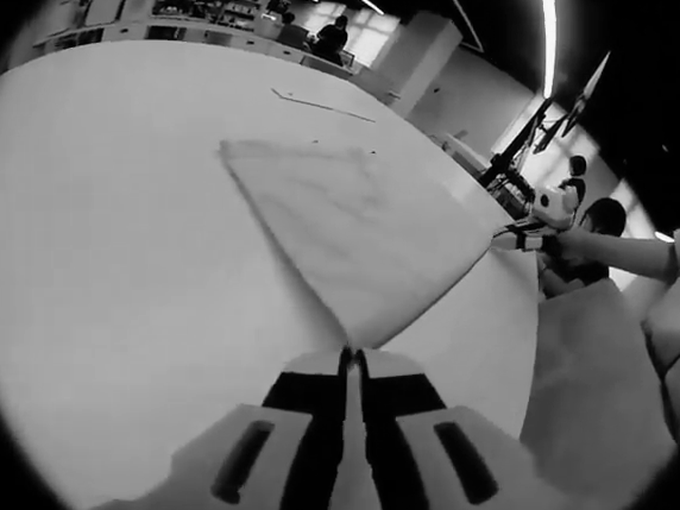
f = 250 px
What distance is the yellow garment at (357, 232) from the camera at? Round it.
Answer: 0.2 metres
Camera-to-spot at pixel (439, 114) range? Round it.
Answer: 4.1 metres
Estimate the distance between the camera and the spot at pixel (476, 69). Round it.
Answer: 3.3 metres
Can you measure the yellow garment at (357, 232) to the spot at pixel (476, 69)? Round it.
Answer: 5.4 metres
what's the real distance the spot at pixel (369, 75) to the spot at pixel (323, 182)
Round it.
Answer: 3.0 metres
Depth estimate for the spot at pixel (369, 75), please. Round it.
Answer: 2.4 metres
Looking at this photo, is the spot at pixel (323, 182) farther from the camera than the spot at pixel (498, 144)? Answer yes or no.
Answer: no
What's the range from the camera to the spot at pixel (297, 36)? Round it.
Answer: 1.7 metres
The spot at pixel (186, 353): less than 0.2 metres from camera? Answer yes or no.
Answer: yes
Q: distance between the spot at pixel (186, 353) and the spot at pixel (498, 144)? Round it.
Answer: 5.0 metres
